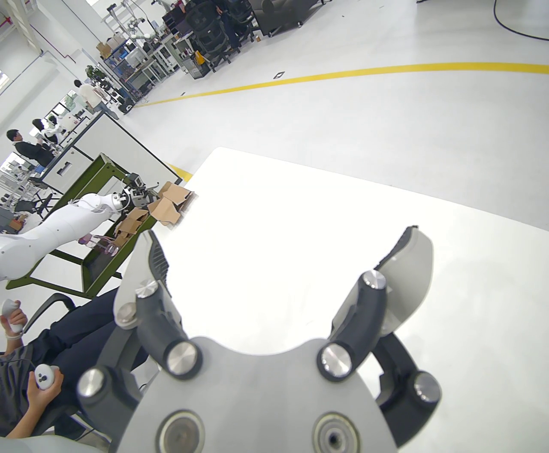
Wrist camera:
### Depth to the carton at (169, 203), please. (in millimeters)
685 millimeters, roughly.

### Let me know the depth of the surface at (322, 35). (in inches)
Around 93.5 inches.

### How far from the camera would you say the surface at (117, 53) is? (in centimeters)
That's 355.2 centimeters.

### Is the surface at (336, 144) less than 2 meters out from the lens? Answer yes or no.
yes

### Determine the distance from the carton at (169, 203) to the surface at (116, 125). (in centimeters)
They're about 119.6 centimeters apart.

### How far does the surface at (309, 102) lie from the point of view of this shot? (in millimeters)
Depth: 1765 millimeters.

